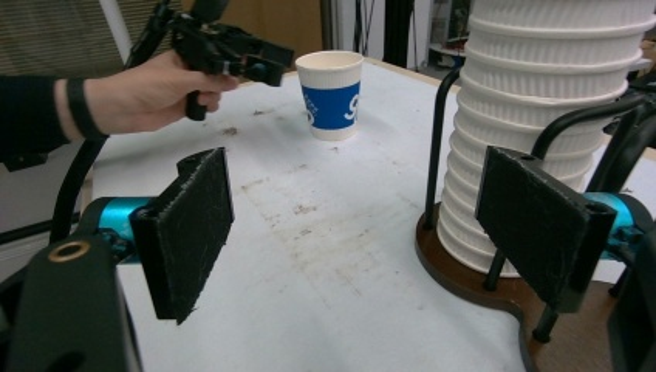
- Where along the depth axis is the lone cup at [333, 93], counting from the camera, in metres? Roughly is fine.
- 0.38 m.
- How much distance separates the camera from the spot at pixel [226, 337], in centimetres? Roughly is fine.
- 21 cm.
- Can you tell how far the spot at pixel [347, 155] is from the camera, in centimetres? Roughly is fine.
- 39 cm.
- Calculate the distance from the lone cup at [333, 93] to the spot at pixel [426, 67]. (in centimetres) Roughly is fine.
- 293 cm.
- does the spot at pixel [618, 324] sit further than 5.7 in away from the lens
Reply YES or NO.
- NO.
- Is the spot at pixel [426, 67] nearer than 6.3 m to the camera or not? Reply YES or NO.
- YES.
